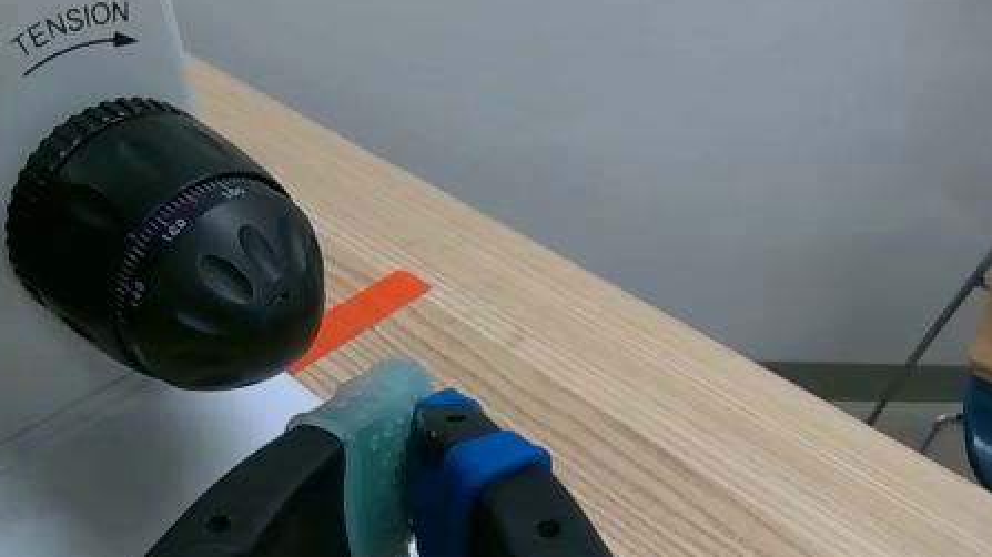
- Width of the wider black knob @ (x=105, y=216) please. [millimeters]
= 70
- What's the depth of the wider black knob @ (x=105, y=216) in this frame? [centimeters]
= 17.7
